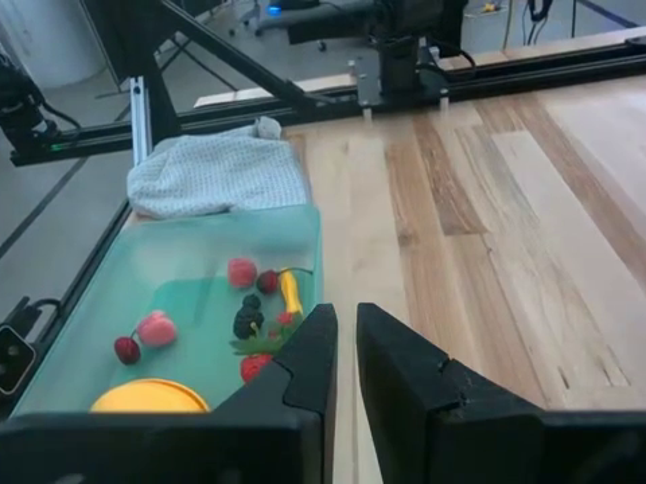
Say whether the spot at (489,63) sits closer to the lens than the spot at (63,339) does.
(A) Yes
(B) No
B
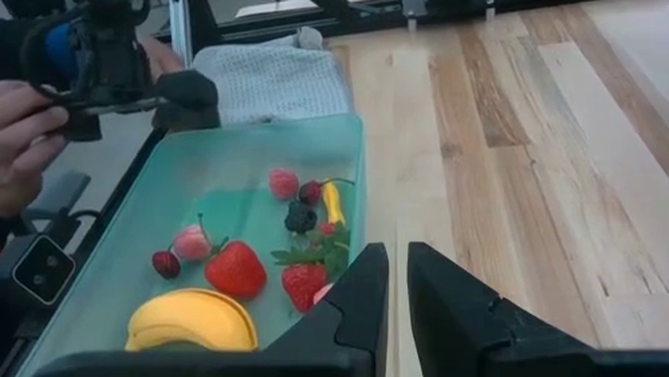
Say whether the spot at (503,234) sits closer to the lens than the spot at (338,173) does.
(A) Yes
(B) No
A
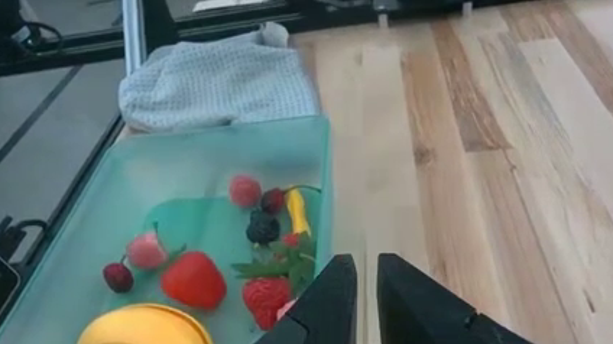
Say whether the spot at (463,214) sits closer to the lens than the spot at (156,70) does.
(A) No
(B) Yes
B
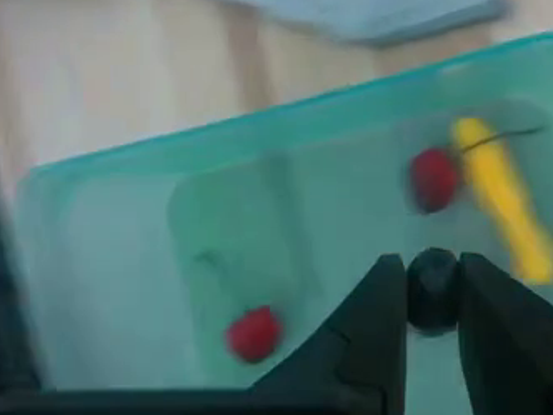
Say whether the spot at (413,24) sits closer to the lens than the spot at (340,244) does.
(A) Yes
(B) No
A
